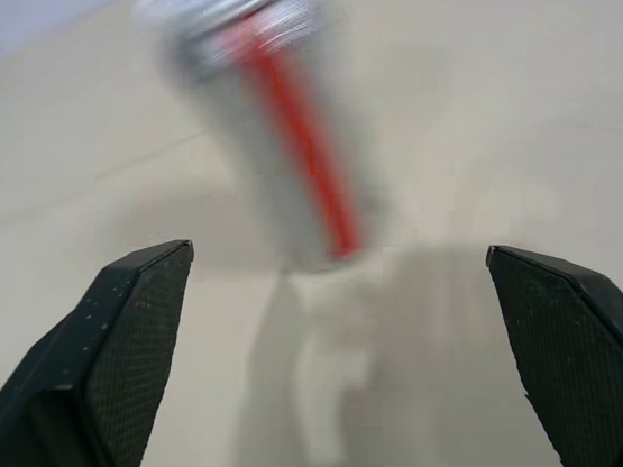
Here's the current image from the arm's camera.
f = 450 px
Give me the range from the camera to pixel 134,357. Looks like 69 millimeters.
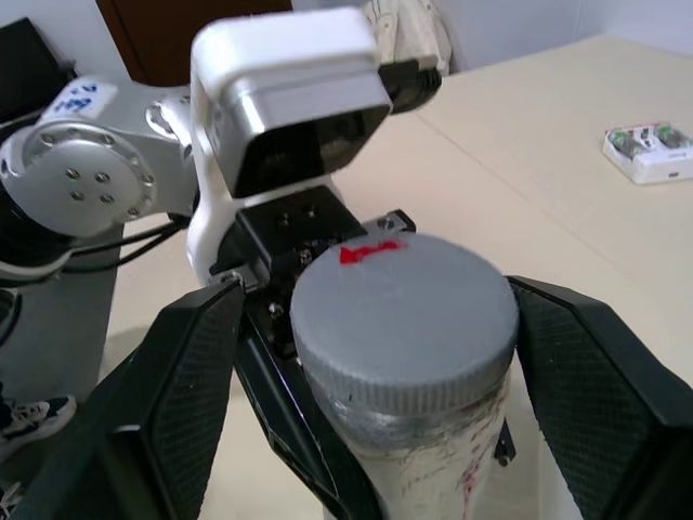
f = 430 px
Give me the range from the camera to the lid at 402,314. Looks like 84 millimeters.
